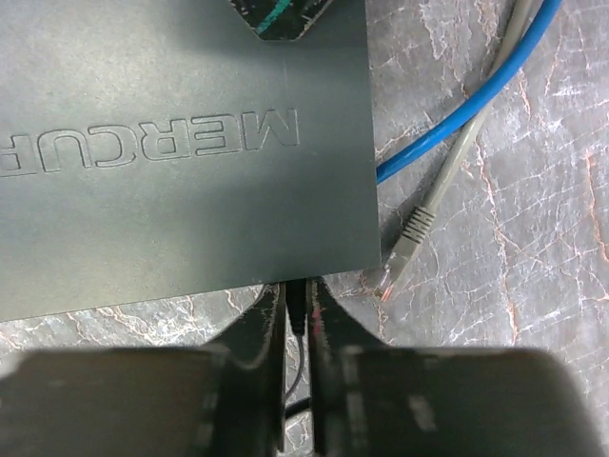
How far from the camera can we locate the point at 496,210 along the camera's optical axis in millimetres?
168

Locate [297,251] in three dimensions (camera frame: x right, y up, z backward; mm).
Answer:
(-2, -7, -122)

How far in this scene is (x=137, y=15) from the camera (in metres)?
0.10

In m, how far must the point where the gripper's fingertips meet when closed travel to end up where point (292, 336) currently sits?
0.04

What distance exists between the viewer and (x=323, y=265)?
0.12 meters

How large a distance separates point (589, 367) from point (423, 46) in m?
0.20

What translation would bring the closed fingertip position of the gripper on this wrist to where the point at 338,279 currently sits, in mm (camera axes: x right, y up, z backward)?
(18, -2, -18)

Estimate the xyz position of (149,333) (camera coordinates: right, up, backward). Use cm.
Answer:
(-6.7, -4.5, -16.1)

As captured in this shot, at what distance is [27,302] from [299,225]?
0.09 meters

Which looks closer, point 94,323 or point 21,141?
point 21,141

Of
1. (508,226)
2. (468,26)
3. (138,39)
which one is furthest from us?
(508,226)

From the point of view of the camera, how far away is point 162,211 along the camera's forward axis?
0.11 m

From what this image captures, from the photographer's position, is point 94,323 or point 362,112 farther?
point 94,323

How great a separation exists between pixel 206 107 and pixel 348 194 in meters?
0.05

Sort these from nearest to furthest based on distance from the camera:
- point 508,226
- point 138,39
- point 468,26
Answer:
point 138,39, point 468,26, point 508,226

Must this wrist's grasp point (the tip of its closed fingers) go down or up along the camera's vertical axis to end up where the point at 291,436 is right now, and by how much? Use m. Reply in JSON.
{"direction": "down", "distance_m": 0.086}

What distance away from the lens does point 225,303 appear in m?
0.16

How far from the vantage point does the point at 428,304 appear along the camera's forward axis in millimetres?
178

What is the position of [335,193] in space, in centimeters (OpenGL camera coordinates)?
(1.0, 1.1, -11.9)

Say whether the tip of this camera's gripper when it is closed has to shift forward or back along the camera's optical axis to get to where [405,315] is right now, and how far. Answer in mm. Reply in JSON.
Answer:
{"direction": "forward", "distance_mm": 29}

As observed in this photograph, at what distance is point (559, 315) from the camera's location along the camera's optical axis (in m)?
0.19

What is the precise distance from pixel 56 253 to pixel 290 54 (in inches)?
3.61

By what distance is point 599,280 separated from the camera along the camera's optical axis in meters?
0.19

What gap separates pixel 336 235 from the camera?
0.12 m

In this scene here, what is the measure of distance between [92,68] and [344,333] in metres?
0.10

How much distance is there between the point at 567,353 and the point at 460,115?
15.3 centimetres

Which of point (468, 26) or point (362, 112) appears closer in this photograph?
point (362, 112)
